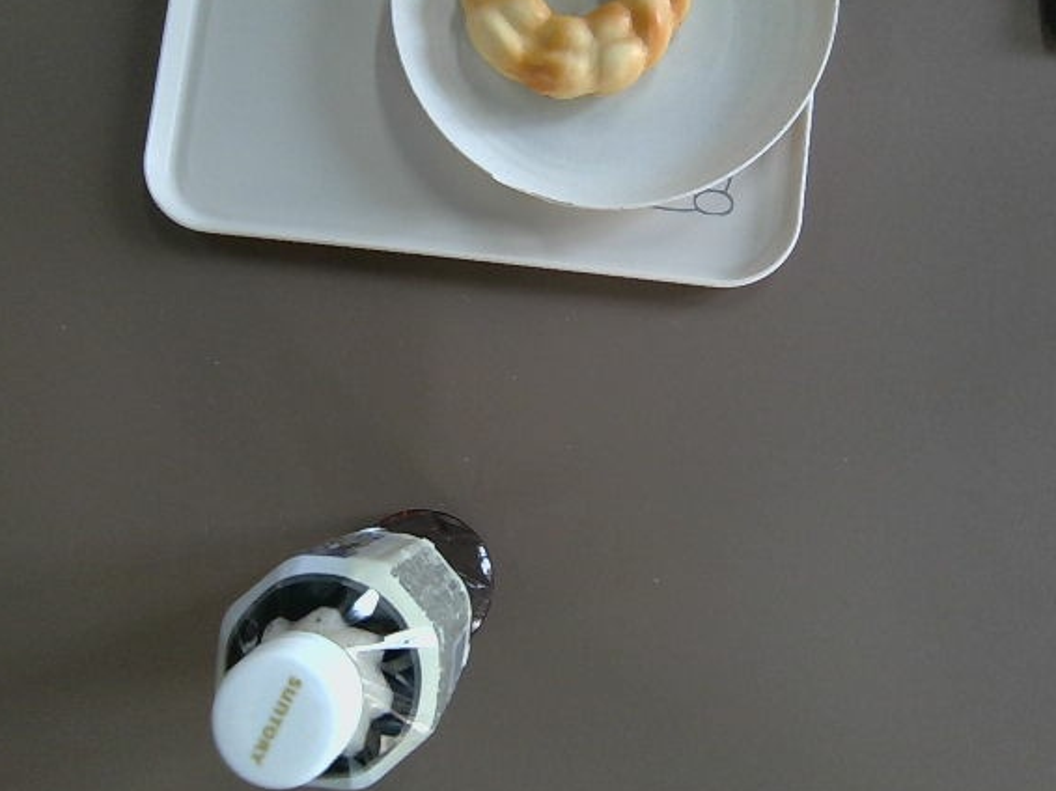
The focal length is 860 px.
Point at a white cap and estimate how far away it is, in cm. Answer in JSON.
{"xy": [288, 702], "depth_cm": 18.5}
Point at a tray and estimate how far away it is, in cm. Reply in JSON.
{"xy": [291, 133], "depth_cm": 41.6}
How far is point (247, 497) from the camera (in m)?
0.404
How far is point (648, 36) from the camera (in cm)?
38.2
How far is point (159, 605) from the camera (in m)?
0.402
